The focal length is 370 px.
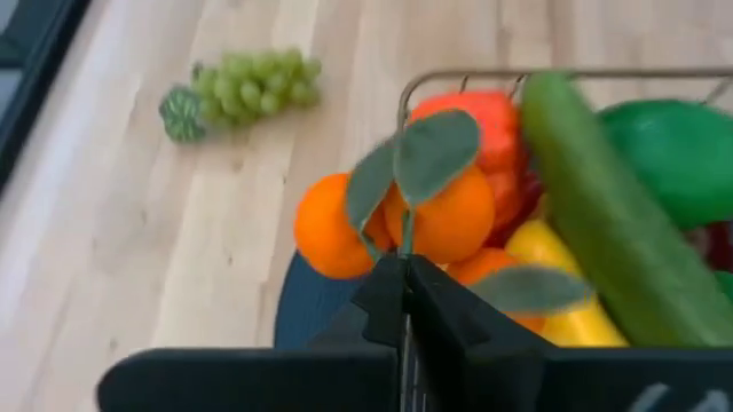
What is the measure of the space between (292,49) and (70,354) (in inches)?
12.84

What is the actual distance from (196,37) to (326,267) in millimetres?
375

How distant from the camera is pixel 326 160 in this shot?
13.46 inches

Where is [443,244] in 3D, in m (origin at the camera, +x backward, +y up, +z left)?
(-0.153, -0.014, -0.031)

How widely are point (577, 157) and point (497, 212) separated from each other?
4.2cm

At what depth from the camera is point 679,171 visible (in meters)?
0.165

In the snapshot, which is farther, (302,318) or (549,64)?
(549,64)

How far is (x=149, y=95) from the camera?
0.398 meters

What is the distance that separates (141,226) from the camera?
34.6cm

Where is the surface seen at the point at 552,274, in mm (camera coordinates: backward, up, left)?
(-141, -25, -70)

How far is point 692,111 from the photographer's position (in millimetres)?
177

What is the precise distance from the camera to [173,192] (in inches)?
13.90

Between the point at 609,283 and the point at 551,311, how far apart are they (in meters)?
0.036

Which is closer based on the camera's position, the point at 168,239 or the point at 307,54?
the point at 168,239

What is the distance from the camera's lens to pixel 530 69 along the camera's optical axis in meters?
0.345

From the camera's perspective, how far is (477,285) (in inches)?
5.53

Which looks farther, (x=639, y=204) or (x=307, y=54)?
(x=307, y=54)

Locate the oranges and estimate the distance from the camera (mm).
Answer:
(389, 218), 149 mm
